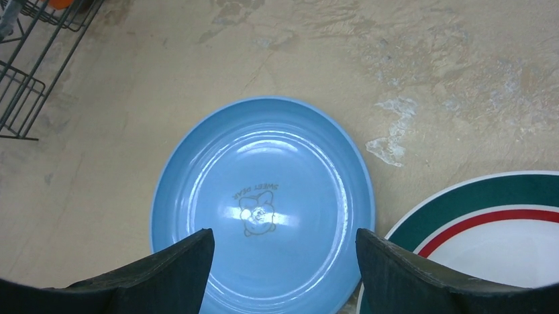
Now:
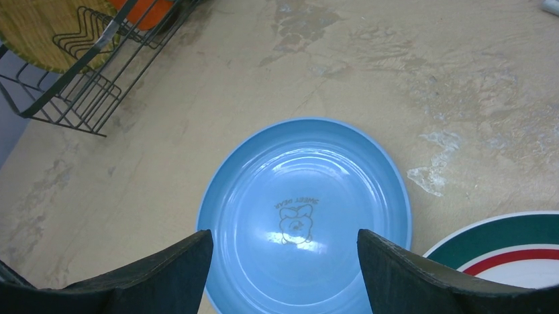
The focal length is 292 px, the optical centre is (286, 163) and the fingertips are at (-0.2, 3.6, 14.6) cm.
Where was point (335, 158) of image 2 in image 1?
[291, 139]
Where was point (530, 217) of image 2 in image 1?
[489, 180]
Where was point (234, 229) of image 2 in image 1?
[192, 227]
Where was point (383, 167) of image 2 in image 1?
[340, 144]
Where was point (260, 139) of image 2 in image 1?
[209, 125]
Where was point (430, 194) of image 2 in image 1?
[391, 165]
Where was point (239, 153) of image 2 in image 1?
[188, 143]
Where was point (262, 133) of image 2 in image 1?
[211, 118]
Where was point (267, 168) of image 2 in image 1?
[220, 156]
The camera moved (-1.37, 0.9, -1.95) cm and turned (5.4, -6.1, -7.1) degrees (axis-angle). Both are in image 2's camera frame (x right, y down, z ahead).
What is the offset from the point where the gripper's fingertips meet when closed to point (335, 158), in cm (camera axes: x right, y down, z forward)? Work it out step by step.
Same point in image 1: (291, 139)
Lens distortion: small
With the camera's turn undone = (291, 139) rotated by (-5.4, 6.1, 7.1) degrees = (323, 169)
Shift in x = 323 − 335 = -12 px
Pixels from centre = 323 − 286 = 37 px
Depth = (focal length × move right − pixels from centre × move ahead) / shift = (292 × (-1.37) − 37 × (-1.95)) / (-12) = (-400.04 − (-72.15)) / (-12) = -327.89 / (-12) = 27.3 cm
Right of the camera = (x − centre x) × depth / focal length = (335 − 286) × 27.3 / 292 = 4.6 cm
Down from the camera = (y − centre y) × depth / focal length = (158 − 163) × 27.3 / 292 = -0.5 cm
Offset = (right, down, depth) − fingertips = (4.6, -0.5, 27.3) − (-0.2, 3.6, 14.6) = (4.8, -4.1, 12.7) cm
Between the fingers? no
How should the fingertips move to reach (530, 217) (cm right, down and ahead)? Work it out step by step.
Same point in image 1: (489, 180)
Lens distortion: small
With the camera's turn undone = (489, 180) rotated by (-5.4, 6.1, 7.1) degrees = (537, 240)
Shift in y = 240 − 217 = 23 px
Pixels from centre = 240 − 163 = 77 px
Depth = (focal length × move down − pixels from centre × move ahead) / shift = (292 × 0.9 − 77 × (-1.95)) / 23 = (262.8 − (-150.15)) / 23 = 412.95 / 23 = 18.0 cm
Right of the camera ≈ 15.2 cm
Down from the camera ≈ 3.4 cm
Offset = (right, down, depth) − fingertips = (15.2, 3.4, 18.0) − (-0.2, 3.6, 14.6) = (15.4, -0.2, 3.4) cm
Between the fingers? no
